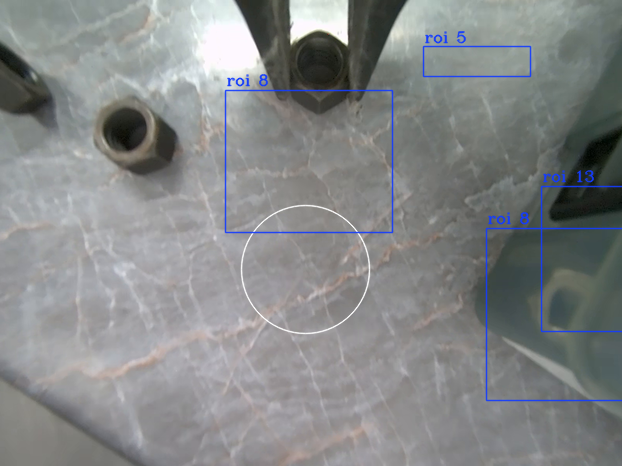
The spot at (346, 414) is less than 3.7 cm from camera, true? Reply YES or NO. NO.
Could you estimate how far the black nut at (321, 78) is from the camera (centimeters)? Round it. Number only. 10
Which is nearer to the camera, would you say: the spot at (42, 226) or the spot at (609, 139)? spot at (609, 139)
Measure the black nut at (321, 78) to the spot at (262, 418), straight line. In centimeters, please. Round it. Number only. 12
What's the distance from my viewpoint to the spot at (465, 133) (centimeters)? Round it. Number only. 10
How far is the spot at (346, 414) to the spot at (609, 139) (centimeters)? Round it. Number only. 12
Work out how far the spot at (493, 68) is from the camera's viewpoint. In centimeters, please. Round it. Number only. 10
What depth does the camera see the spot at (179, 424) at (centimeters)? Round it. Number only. 9
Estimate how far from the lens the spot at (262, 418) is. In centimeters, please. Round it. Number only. 9
